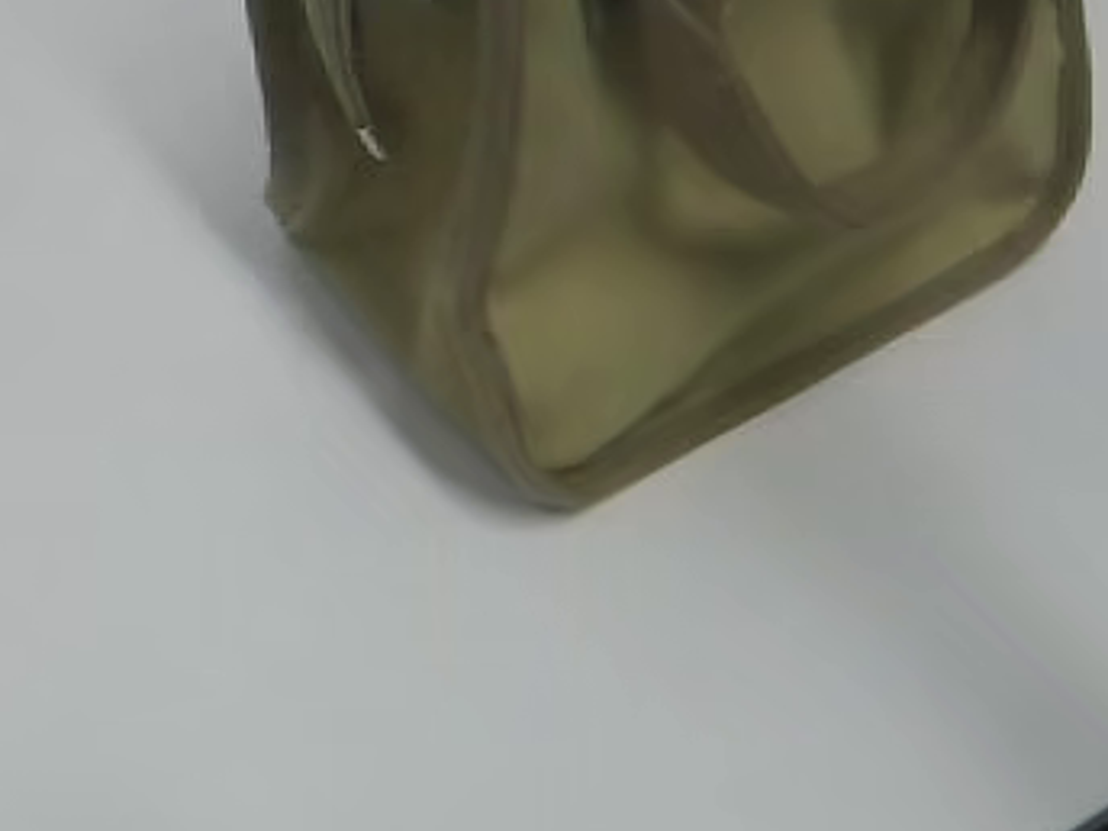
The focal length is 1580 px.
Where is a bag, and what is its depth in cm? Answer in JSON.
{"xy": [768, 210], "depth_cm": 42.2}
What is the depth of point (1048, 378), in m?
0.470
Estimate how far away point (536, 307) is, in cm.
39.1
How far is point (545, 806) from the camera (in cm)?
38.4
